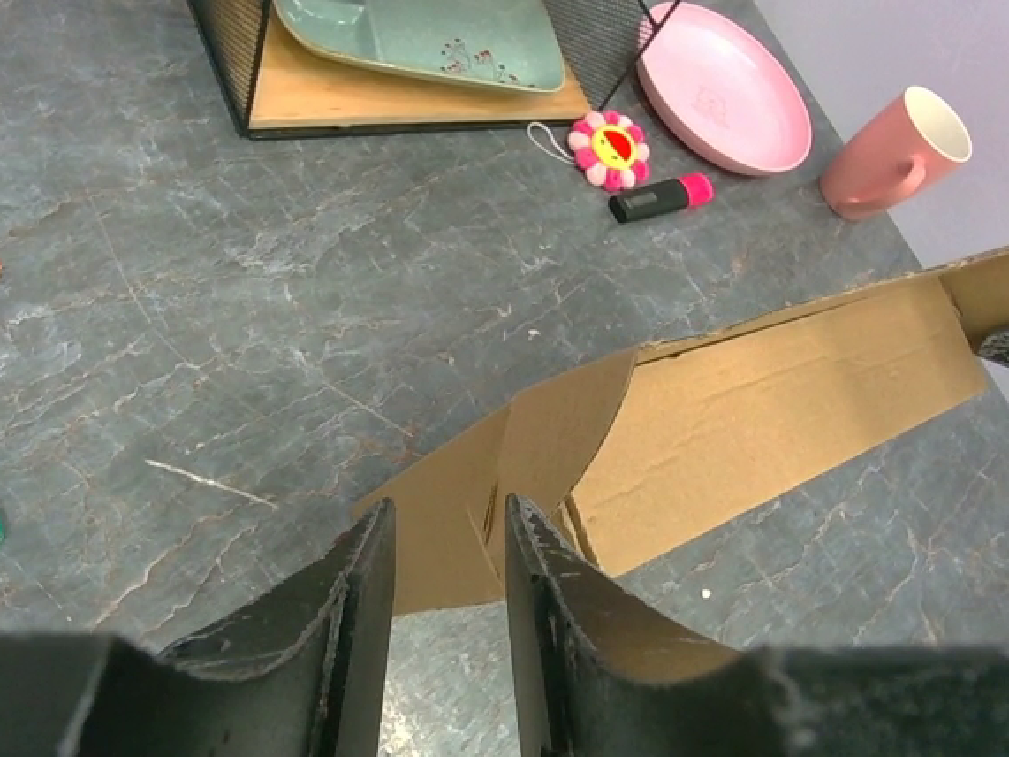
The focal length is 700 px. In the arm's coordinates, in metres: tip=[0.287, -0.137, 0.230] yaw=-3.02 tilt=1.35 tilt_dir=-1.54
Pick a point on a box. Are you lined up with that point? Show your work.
Box: at (652, 443)
Spot straight below the gripper: (289, 652)
Error right in the picture ≈ 0.085 m
Error up in the picture ≈ 0.045 m
Picture right, in the arm's axes = (cos(yaw), sin(yaw)) = (cos(-3.02), sin(-3.02)) = (-0.993, -0.121)
Picture up, in the arm's axes = (-sin(yaw), cos(yaw)) = (0.121, -0.993)
Move = error right × picture right + error up × picture up = 0.085 × (-0.993, -0.121) + 0.045 × (0.121, -0.993) = (-0.079, -0.055) m
New position = tip + move = (0.287, -0.137) + (-0.079, -0.055) = (0.208, -0.192) m
Distance to move = √((-0.079)² + (-0.055)²) = 0.096 m
Lined up (within 0.02 m)? 0.096 ≥ 0.02, so no
